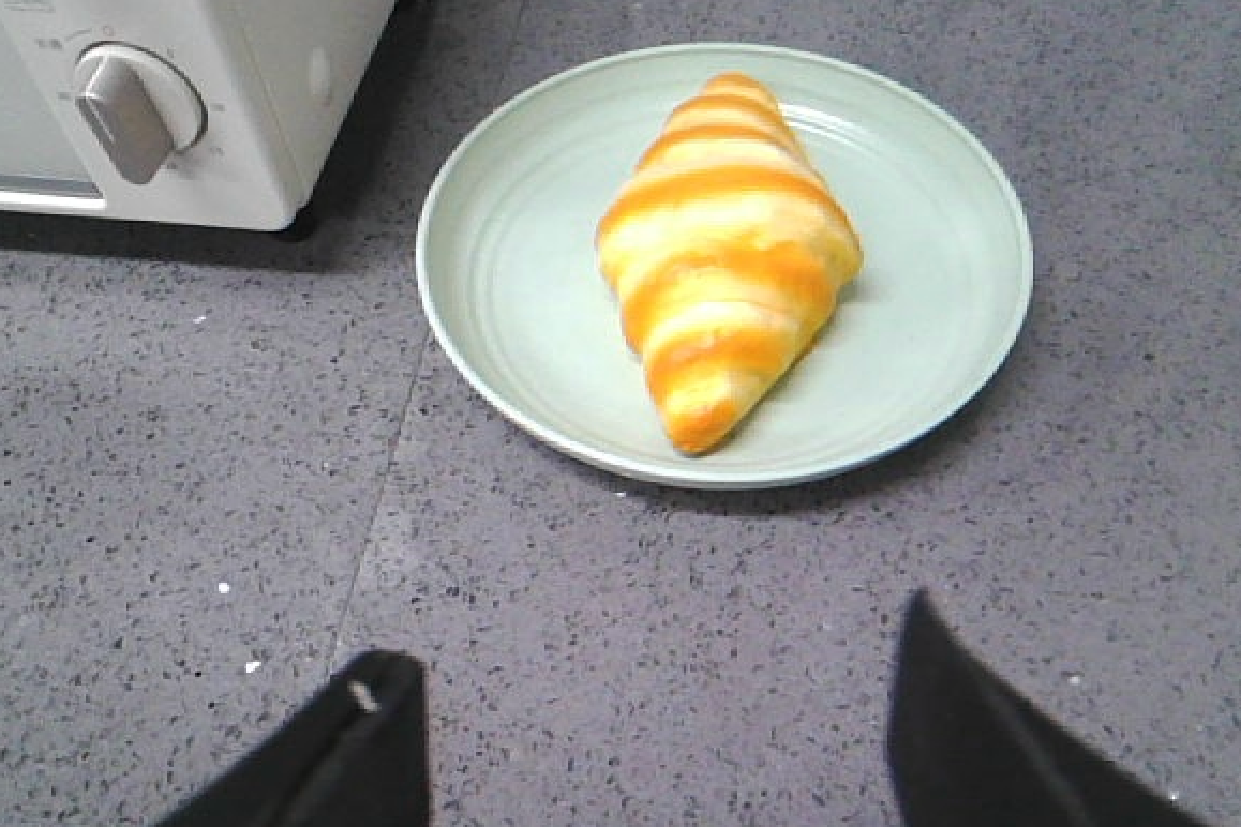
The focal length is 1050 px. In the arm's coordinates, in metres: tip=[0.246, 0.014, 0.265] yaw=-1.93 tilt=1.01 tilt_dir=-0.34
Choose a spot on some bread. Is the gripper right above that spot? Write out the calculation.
Bread: at (723, 253)
Where the gripper would land: below the image
Error right in the image ≈ 0.020 m
Error up in the image ≈ 0.185 m
Image right, in the arm's axes = (cos(yaw), sin(yaw)) = (cos(-1.93), sin(-1.93)) = (-0.352, -0.936)
Image up, in the arm's axes = (-sin(yaw), cos(yaw)) = (0.936, -0.352)
Move = error right × image right + error up × image up = 0.020 × (-0.352, -0.936) + 0.185 × (0.936, -0.352) = (0.166, -0.084) m
Target = tip + move = (0.246, 0.014) + (0.166, -0.084) = (0.412, -0.070) m
Distance to move = √(0.166² + (-0.084)²) = 0.186 m
Lined up (within 0.02 m)? 0.186 ≥ 0.02, so no
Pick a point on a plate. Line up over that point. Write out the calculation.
Plate: at (513, 288)
Where the gripper would land: below the image
Error right in the image ≈ -0.050 m
Error up in the image ≈ 0.212 m
Image right, in the arm's axes = (cos(yaw), sin(yaw)) = (cos(-1.93), sin(-1.93)) = (-0.352, -0.936)
Image up, in the arm's axes = (-sin(yaw), cos(yaw)) = (0.936, -0.352)
Move = error right × image right + error up × image up = -0.050 × (-0.352, -0.936) + 0.212 × (0.936, -0.352) = (0.216, -0.028) m
Target = tip + move = (0.246, 0.014) + (0.216, -0.028) = (0.462, -0.014) m
Distance to move = √(0.216² + (-0.028)²) = 0.218 m
Lined up before the move (within 0.02 m)? 0.218 ≥ 0.02, so no
